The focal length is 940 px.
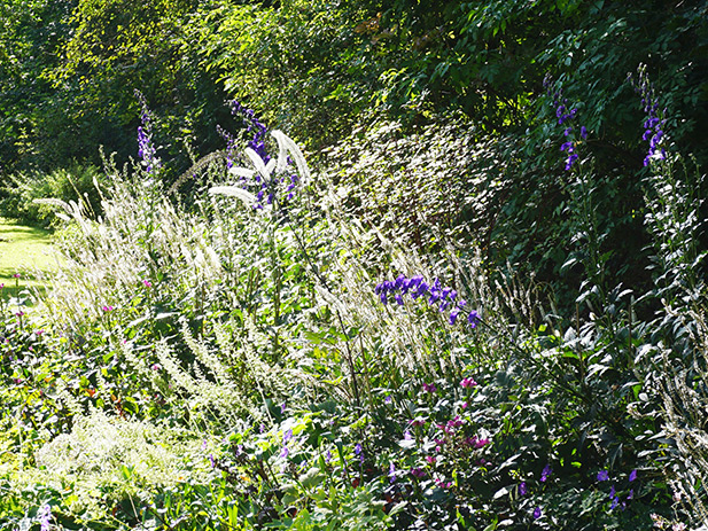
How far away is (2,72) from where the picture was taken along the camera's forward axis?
27.4 metres

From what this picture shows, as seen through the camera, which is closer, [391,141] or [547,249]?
[547,249]

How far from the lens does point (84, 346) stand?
19.5 feet

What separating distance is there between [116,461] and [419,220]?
132 inches

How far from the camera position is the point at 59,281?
678 cm

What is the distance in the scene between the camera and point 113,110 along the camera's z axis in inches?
841

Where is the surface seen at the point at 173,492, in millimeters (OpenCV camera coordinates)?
(-682, 856, 3565)

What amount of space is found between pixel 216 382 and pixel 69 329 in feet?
5.27

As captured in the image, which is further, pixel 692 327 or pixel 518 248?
pixel 518 248

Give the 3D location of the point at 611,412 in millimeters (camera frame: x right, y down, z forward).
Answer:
(899, 513, 3457)

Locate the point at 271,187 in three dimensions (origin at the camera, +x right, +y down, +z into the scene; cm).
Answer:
(-51, -48, 578)

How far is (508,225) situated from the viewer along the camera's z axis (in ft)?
20.6

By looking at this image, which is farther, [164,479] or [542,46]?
[542,46]

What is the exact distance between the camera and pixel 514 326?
12.9 ft

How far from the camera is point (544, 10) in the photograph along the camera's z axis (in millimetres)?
5986

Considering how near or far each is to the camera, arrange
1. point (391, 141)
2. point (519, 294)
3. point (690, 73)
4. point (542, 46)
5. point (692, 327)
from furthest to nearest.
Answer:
point (391, 141)
point (542, 46)
point (690, 73)
point (519, 294)
point (692, 327)

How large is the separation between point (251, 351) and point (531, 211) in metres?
2.60

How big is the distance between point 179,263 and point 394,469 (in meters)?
3.22

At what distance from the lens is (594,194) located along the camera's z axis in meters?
5.91

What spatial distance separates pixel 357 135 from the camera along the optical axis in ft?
30.3

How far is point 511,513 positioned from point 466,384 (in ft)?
1.67

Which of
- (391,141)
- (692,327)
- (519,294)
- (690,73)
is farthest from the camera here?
(391,141)

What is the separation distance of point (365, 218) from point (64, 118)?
2079 cm
